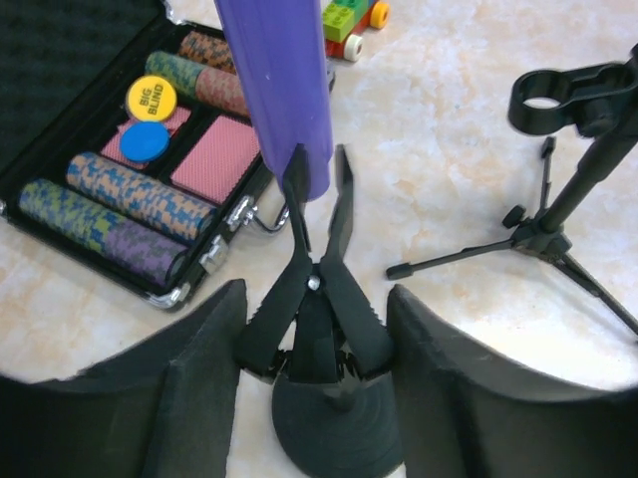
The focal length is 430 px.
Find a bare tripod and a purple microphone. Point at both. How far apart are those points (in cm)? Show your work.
Bare tripod: pixel (616, 97), depth ~ 20.3 cm
Purple microphone: pixel (273, 29), depth ~ 12.9 cm
Difference in the image plane ~ 15.6 cm
Depth difference = 20.3 - 12.9 = 7.4 cm
Total distance = sqrt(difference in the image plane**2 + depth difference**2) = sqrt(15.6**2 + 7.4**2) = 17.3 cm
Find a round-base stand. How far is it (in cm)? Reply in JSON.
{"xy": [340, 442], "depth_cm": 30.0}
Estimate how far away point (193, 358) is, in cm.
8.3
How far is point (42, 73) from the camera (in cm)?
42.1
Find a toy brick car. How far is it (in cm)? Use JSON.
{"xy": [343, 32], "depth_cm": 46.6}
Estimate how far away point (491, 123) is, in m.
0.438
